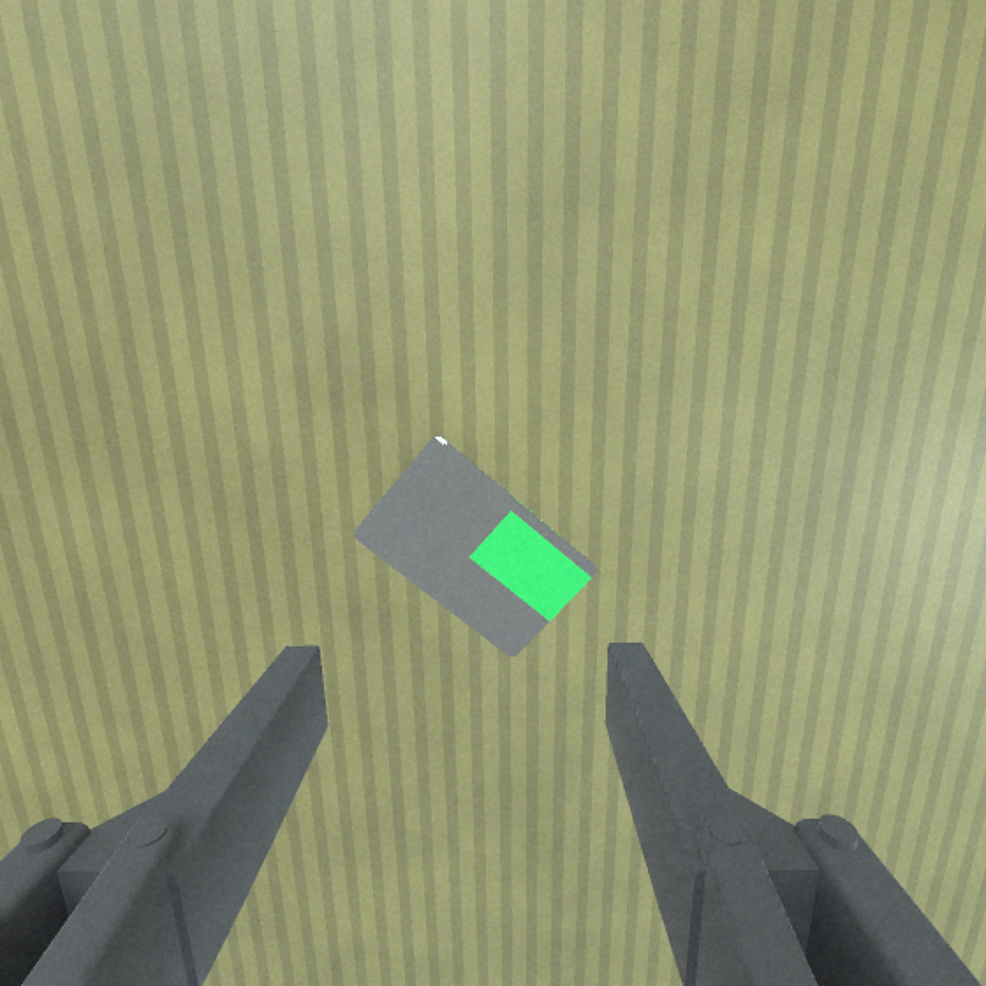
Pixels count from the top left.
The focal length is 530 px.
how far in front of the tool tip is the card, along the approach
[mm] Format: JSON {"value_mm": 88}
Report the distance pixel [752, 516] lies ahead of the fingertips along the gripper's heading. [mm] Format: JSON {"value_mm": 91}
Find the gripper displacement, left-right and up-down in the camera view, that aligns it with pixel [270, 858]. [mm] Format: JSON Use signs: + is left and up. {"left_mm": 100, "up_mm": -152}
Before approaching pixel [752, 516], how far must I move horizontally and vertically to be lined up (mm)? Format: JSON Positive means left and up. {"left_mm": -110, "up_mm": 17}
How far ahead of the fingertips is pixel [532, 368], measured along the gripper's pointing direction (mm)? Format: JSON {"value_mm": 88}
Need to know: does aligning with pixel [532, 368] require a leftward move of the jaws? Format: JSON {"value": false}
